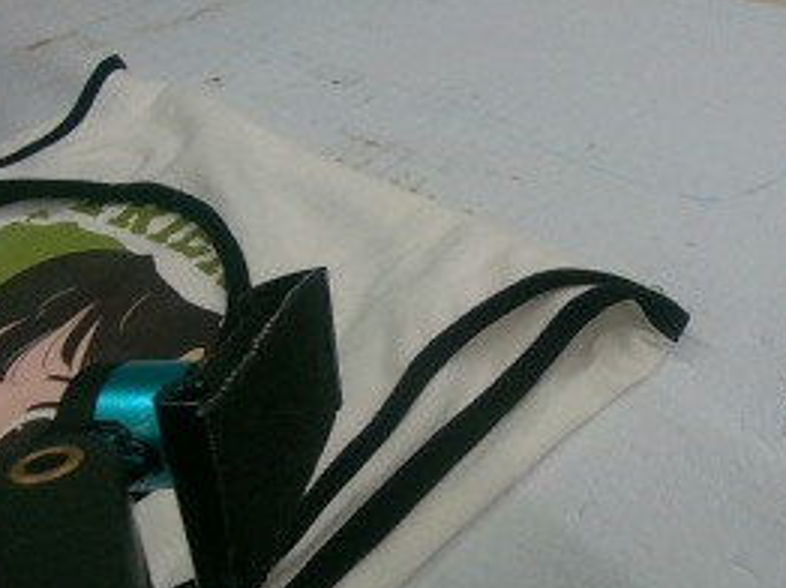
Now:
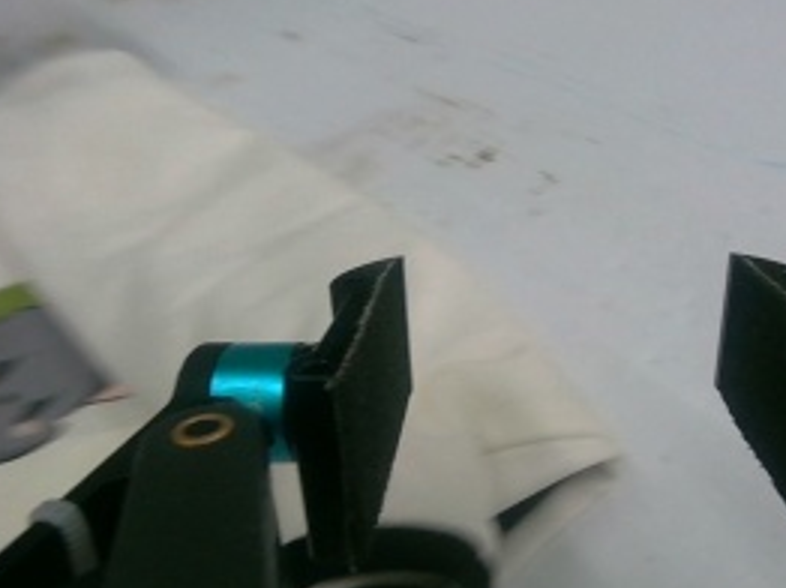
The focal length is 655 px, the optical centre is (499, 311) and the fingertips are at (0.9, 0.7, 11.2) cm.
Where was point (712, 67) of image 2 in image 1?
[638, 105]
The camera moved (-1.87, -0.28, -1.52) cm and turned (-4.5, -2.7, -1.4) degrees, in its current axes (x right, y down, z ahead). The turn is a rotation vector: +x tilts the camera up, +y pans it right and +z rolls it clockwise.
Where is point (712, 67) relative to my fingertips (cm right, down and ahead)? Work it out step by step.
Match in image 1: (638, 105)
Lens distortion: small
Without the rotation = (638, 105) rotated by (4.5, 2.7, 1.4) degrees = (681, 48)
Parallax in x = 681 − 712 = -31 px
Pixels from centre = 681 − 499 = 182 px
Depth = (focal length × move right − pixels from centre × move ahead) ÷ parallax = (655 × (-1.87) − 182 × (-1.52)) ÷ (-31) = (-1224.85 − (-276.64)) ÷ (-31) = -948.21 ÷ (-31) = 30.6 cm
Right of the camera = (x − centre x) × depth ÷ focal length = (712 − 499) × 30.6 ÷ 655 = 10.0 cm
Down from the camera = (y − centre y) × depth ÷ focal length = (67 − 311) × 30.6 ÷ 655 = -11.4 cm
Offset = (right, down, depth) − fingertips = (10.0, -11.4, 30.6) − (0.9, 0.7, 11.2) = (9.1, -12.1, 19.4) cm
If I closed now, would that point be between the fingertips? no
